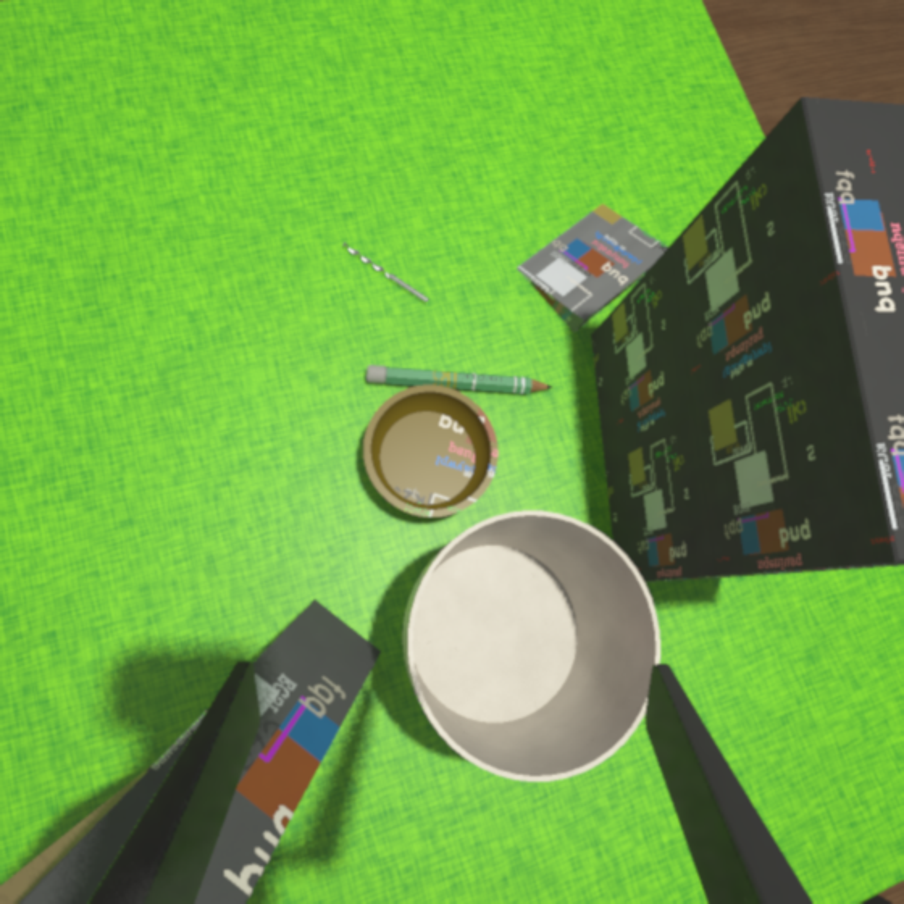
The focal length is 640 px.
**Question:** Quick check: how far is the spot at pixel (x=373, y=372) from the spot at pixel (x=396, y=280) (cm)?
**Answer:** 6.5cm.

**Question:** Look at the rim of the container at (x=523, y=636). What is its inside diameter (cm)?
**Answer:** 10.6cm.

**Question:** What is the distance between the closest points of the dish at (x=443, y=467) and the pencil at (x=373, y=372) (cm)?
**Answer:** 1.0cm.

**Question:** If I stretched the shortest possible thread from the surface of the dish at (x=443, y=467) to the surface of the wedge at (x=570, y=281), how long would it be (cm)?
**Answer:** 9.0cm.

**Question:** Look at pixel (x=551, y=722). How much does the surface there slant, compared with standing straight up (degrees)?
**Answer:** 7 deg.

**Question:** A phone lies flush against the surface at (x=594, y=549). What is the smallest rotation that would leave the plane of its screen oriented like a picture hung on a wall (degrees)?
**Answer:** 1 deg.

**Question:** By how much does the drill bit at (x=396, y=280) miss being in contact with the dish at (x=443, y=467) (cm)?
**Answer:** 6.4cm.

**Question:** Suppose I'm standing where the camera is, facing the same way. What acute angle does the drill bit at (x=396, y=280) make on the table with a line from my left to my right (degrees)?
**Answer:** 33 deg.

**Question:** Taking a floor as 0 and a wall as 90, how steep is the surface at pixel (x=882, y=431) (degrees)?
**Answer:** 1 deg.

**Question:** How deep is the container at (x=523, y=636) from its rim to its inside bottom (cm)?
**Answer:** 8.5cm.

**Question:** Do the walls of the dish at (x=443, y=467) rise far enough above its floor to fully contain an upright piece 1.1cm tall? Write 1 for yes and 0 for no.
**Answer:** 1

